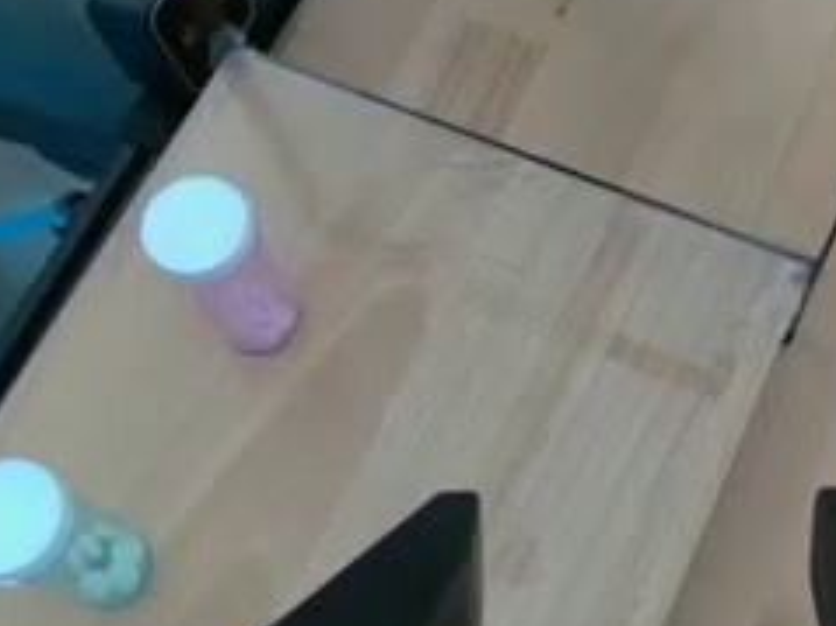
1. Tell me if the pink bottle located at 204,236 is up or down from the small white-capped medicine bottle located at 26,533 in this photo.
Up
2. Which horizontal direction does the pink bottle located at 204,236 take toward the small white-capped medicine bottle located at 26,533 in this image, right or left?
Left
3. Based on the image, is the pink bottle located at 204,236 less than 0.01m across?
No
